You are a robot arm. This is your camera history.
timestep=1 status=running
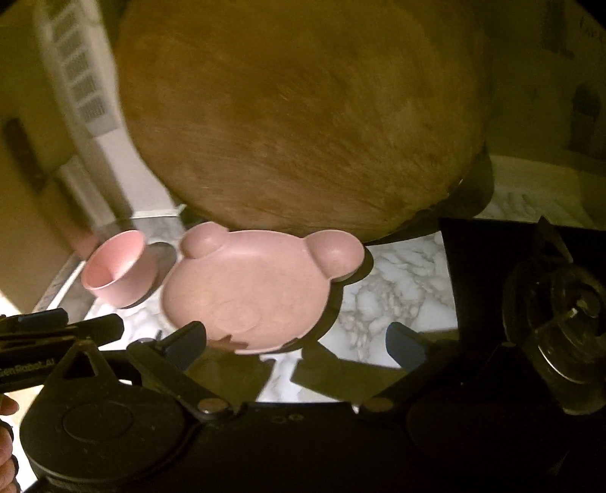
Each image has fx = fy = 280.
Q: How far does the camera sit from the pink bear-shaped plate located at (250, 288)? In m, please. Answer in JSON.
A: {"estimate_m": 0.319}
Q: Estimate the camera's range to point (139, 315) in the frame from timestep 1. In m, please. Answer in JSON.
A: {"estimate_m": 0.318}
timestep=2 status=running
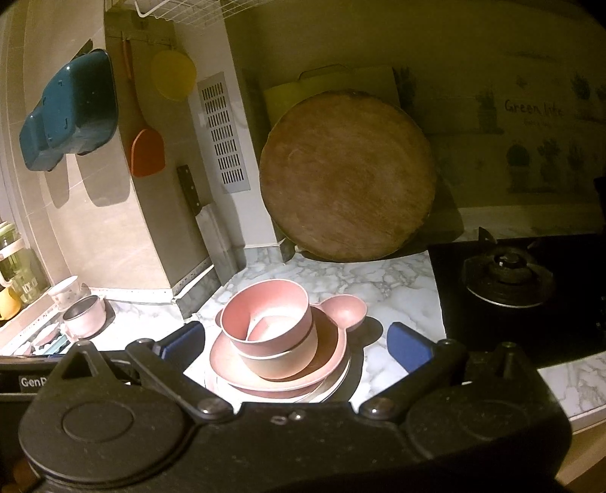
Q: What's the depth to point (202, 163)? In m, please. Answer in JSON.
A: {"estimate_m": 0.644}
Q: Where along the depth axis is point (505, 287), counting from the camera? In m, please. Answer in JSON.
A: {"estimate_m": 0.386}
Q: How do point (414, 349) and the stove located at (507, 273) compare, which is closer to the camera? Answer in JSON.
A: {"estimate": "point (414, 349)"}
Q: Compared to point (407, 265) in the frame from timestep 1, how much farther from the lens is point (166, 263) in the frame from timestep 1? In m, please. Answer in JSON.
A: {"estimate_m": 0.078}
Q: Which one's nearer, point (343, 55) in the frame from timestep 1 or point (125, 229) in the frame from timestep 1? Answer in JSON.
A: {"estimate": "point (343, 55) in the frame from timestep 1"}
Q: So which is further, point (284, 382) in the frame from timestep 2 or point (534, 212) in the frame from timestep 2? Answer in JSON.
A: {"estimate": "point (534, 212) in the frame from timestep 2"}
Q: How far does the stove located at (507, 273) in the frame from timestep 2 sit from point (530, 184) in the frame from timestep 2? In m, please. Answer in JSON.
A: {"estimate_m": 0.369}
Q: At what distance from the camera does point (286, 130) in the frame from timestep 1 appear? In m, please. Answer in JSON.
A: {"estimate_m": 0.241}
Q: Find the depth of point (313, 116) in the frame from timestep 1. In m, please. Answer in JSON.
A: {"estimate_m": 0.226}
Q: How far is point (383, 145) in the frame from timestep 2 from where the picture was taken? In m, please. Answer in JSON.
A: {"estimate_m": 0.492}
